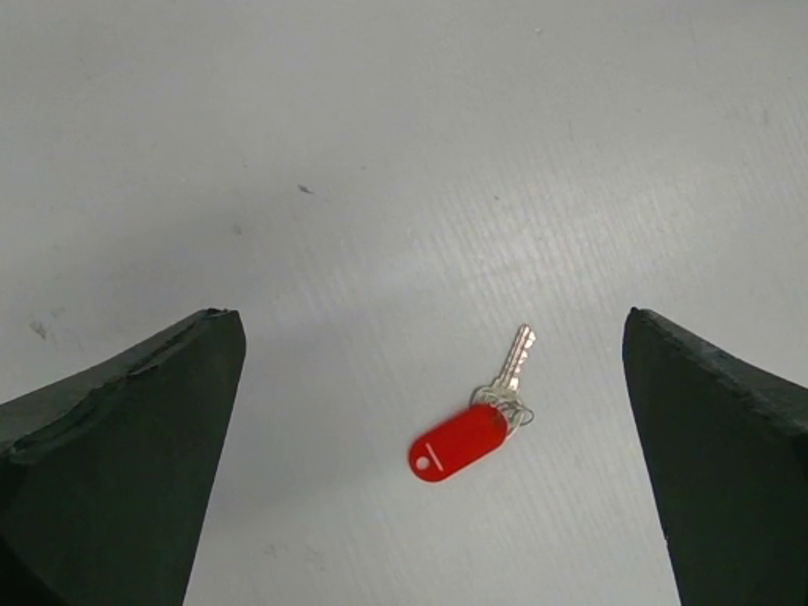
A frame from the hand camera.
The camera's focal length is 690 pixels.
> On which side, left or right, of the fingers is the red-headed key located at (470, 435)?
right
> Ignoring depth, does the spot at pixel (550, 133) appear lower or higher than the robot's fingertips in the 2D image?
higher
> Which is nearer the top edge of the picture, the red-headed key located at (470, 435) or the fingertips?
the fingertips
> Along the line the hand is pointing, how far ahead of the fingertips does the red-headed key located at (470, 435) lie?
2.1 inches
